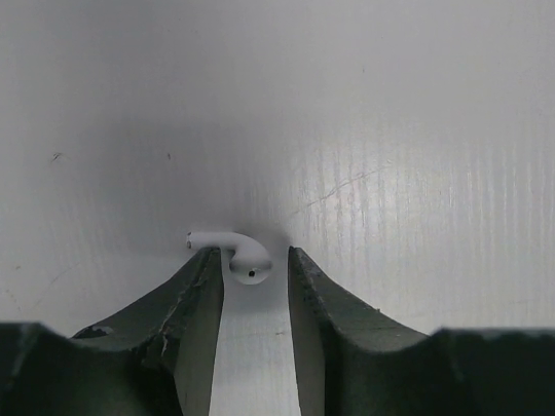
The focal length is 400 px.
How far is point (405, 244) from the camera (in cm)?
15.4
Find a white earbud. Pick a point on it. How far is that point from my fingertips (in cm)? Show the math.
Where the fingertips would meet: at (253, 256), depth ≈ 14.9 cm
White earbud: at (233, 254), depth ≈ 15.1 cm
Forward = object depth − fingertip depth = 15.1 − 14.9 = 0.2 cm
Right of the fingertips ≈ -0.7 cm
Down from the fingertips ≈ -0.1 cm
Distance = √(forward² + right² + down²) = √(0.2² + (-0.7)² + (-0.1)²) = 0.7 cm
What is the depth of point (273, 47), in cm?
13.9
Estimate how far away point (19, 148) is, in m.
0.141
